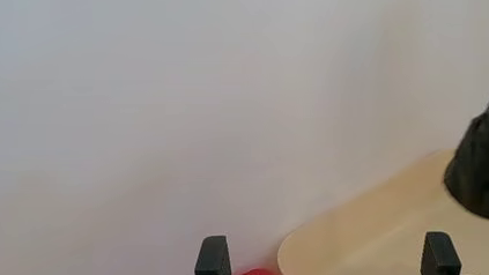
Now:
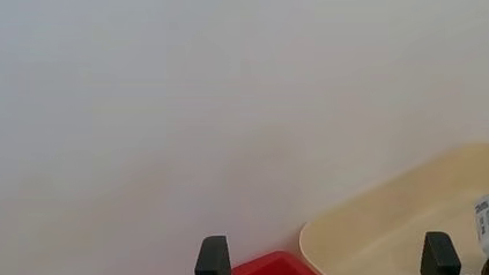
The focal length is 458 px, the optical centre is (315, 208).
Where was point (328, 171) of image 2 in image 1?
[305, 185]
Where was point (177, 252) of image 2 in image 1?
out of view
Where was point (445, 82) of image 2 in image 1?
[420, 89]
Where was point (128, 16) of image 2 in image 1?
[84, 41]
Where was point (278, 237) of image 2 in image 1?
[256, 254]
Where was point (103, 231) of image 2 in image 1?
[70, 261]
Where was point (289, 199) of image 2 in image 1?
[265, 216]
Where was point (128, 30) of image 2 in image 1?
[85, 56]
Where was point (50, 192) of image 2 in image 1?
[10, 225]
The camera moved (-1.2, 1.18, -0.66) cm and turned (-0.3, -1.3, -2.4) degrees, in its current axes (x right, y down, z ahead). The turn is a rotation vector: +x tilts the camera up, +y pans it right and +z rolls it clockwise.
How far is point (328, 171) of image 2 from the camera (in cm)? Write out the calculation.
In image 1: (305, 185)
Lens distortion: small
Without the rotation = (305, 185) rotated by (0.3, 1.3, 2.4) degrees = (316, 182)
Shift in x = 316 − 328 = -12 px
Pixels from centre = 316 − 315 = 1 px
Depth = (focal length × move right − pixels from centre × move ahead) ÷ shift = (458 × (-1.2) − 1 × (-0.66)) ÷ (-12) = (-549.6 − (-0.66)) ÷ (-12) = -548.94 ÷ (-12) = 45.7 cm
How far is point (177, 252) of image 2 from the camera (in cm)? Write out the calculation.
In image 1: out of view, so can't triangulate
Estimated depth ≈ 37.8 cm
